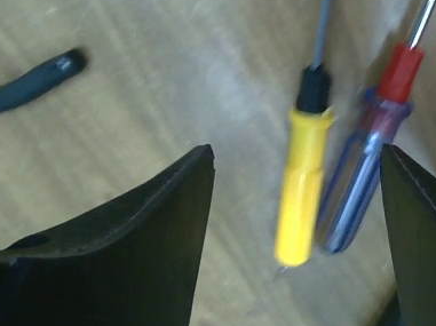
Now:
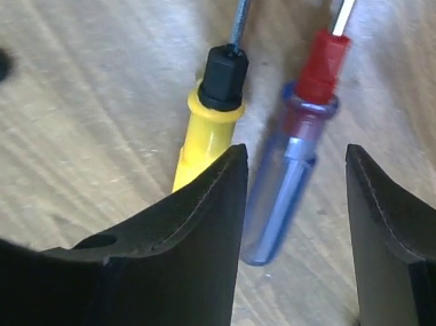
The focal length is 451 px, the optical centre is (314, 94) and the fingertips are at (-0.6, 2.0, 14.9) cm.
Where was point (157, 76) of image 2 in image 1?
[196, 75]
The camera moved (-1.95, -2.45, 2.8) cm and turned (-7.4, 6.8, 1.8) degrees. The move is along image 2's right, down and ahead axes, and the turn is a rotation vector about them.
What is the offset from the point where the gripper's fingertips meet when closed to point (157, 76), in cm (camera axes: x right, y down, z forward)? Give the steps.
Same point in image 1: (196, 75)
Lens distortion: small
With the camera's turn undone = (196, 75) rotated by (7.4, -6.8, -1.8) degrees = (133, 19)
Disparity in y = 19 - 76 = -57 px
Pixels from centre = 19 - 94 = -75 px
Depth = (focal length * move down - pixels from centre * move ahead) / disparity = (451 * (-2.45) - (-75) * 2.8) / (-57) = (-1104.95 - (-210)) / (-57) = -894.95 / (-57) = 15.7 cm
Right of the camera = (x - centre x) * depth / focal length = (157 - 314) * 15.7 / 451 = -5.5 cm
Down from the camera = (y - centre y) * depth / focal length = (76 - 94) * 15.7 / 451 = -0.6 cm
Offset = (right, down, depth) - fingertips = (-5.5, -0.6, 15.7) - (-0.6, 2.0, 14.9) = (-4.9, -2.6, 0.8) cm
Between the fingers? no
